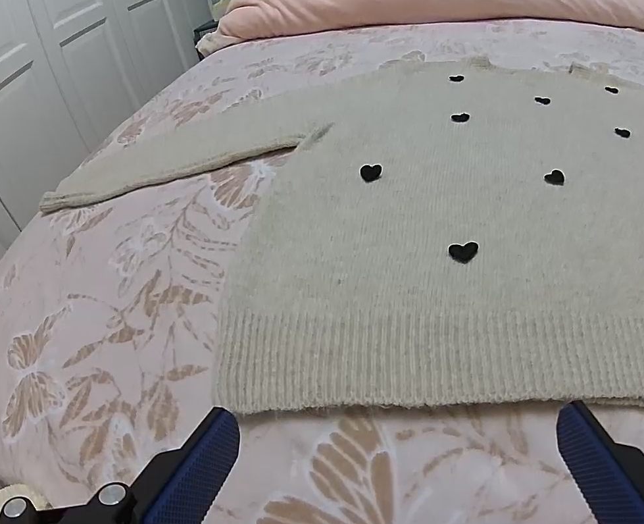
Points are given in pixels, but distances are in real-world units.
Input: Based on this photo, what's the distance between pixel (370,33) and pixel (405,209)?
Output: 68.9 cm
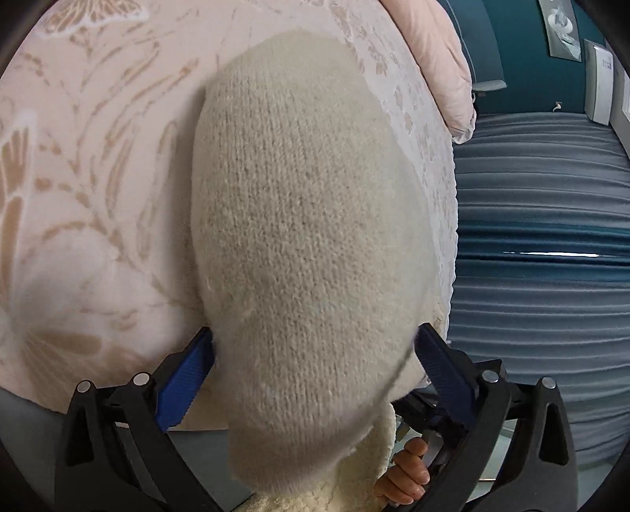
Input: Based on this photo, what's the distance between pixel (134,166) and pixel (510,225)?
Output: 177.4 cm
